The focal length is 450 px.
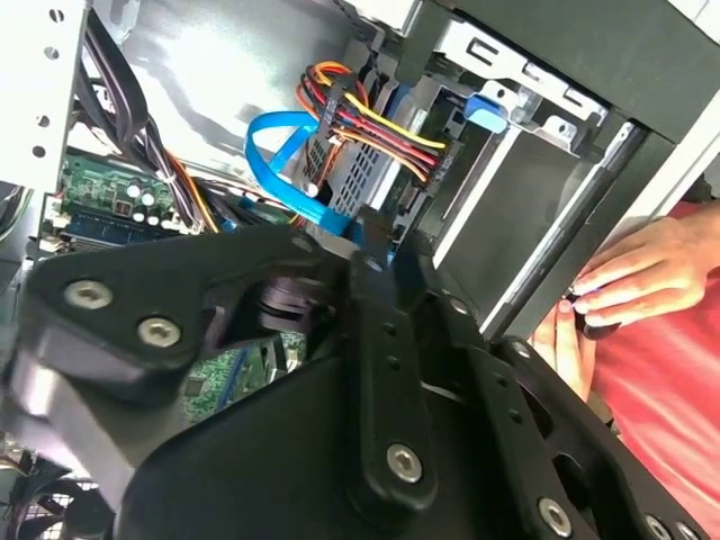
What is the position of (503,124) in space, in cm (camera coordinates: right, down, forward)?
(5.7, -5.6, 17.5)

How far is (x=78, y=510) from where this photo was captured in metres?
0.315

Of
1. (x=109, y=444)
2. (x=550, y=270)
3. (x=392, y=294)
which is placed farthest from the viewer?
(x=550, y=270)

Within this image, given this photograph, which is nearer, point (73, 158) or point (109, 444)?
point (109, 444)

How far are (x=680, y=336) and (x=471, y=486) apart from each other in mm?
662

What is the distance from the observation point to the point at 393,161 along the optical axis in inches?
7.45

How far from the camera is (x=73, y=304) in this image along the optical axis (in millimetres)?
67

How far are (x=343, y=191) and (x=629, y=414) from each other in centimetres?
59.8

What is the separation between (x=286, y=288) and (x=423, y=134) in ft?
0.348

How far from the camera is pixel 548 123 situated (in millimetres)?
185

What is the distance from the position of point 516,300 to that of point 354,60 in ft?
0.573

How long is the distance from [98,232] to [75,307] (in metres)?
0.249

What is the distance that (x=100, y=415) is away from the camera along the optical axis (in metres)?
0.065

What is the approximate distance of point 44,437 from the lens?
0.240 ft

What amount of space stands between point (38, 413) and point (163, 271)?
0.097 feet

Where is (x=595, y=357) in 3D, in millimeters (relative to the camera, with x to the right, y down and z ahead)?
(358, 136, 667)

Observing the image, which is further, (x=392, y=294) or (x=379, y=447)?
(x=392, y=294)

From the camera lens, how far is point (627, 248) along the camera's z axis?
0.447 m

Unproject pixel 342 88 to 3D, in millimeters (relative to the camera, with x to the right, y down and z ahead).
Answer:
(-6, -66, 164)

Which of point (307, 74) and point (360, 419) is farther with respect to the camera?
point (307, 74)

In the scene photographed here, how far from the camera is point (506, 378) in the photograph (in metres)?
0.097

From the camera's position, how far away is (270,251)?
0.105m

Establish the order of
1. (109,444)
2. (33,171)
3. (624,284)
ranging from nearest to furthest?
1. (109,444)
2. (33,171)
3. (624,284)
